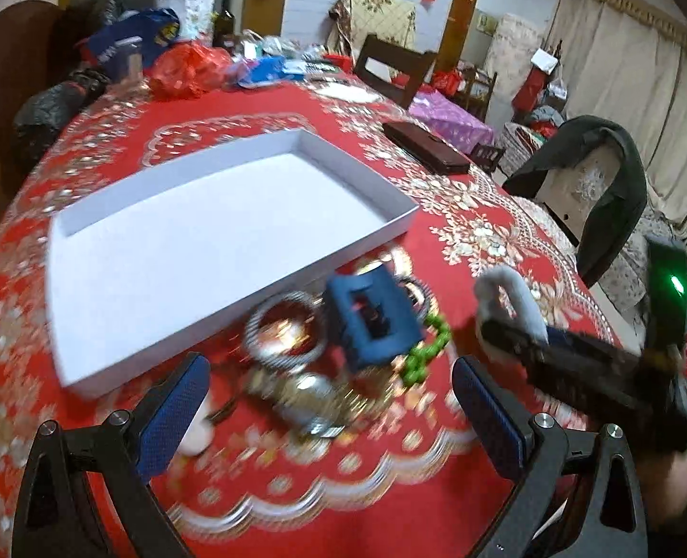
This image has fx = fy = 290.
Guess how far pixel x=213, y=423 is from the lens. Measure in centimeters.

approximately 15.5 cm

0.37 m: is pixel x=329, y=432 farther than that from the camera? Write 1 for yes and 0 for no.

0

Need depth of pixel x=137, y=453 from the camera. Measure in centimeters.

approximately 5.3 cm

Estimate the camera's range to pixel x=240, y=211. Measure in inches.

approximately 11.0 in

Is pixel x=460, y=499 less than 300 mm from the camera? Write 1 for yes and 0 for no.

1

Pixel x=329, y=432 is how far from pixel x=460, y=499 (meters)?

approximately 0.106 m

